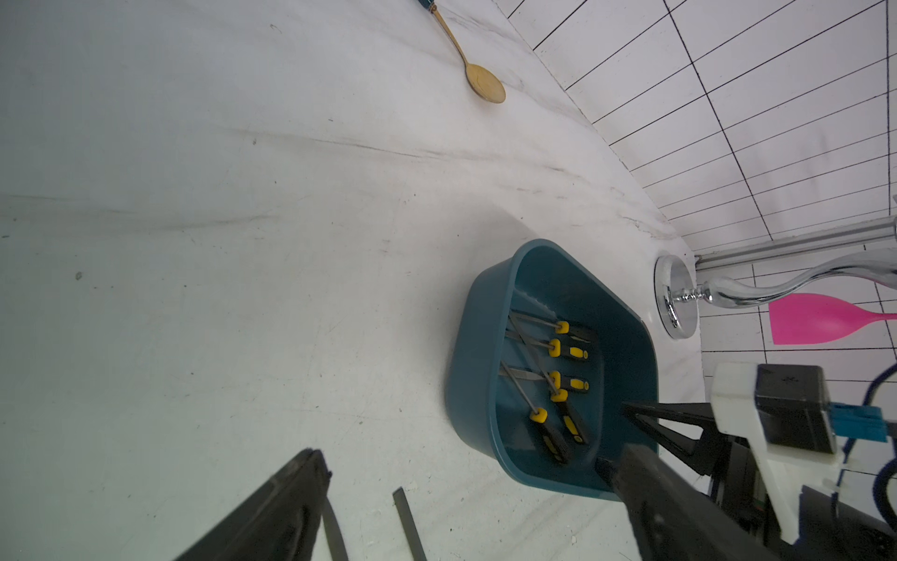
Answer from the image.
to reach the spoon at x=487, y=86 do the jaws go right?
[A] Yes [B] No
[A]
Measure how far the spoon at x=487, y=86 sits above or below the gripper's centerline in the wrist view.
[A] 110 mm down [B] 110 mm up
[B]
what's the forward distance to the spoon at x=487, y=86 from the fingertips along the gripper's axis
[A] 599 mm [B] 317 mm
[B]
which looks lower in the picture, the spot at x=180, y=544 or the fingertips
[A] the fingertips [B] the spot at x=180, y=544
[B]
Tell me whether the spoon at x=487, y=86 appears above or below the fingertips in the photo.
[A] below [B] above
[B]
